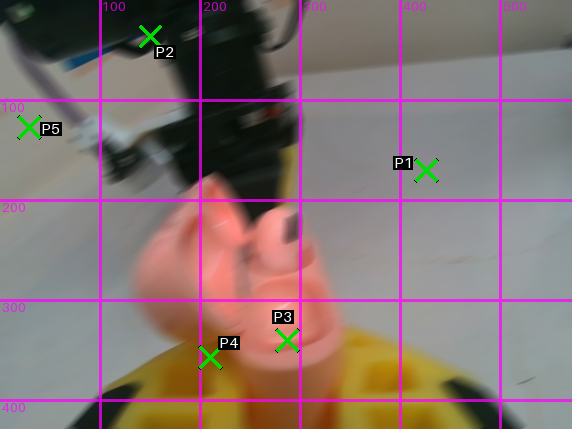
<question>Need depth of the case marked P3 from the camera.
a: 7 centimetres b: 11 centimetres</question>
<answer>a</answer>
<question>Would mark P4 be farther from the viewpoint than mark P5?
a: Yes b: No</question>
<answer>b</answer>
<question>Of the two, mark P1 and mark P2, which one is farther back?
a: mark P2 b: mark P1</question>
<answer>b</answer>
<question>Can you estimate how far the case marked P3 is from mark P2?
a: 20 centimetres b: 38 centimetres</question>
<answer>a</answer>
